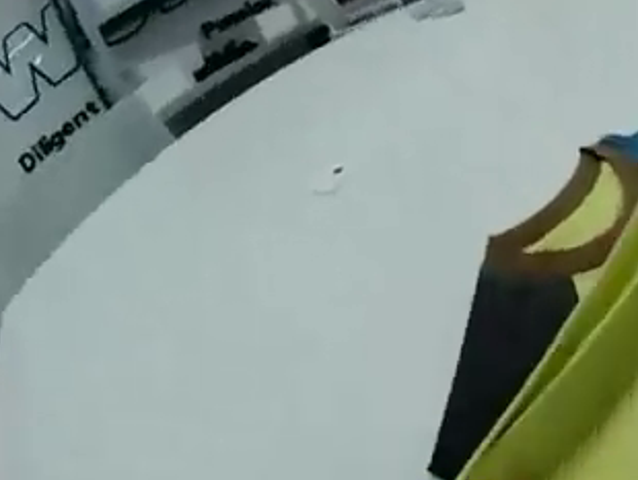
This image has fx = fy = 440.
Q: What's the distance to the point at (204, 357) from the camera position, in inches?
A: 12.0
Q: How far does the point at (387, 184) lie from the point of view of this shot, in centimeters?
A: 33.9
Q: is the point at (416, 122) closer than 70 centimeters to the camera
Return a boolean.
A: True
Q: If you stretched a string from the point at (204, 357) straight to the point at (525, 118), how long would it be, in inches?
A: 12.1
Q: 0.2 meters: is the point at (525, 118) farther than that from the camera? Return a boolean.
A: True
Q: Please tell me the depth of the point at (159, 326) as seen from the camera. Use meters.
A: 0.379
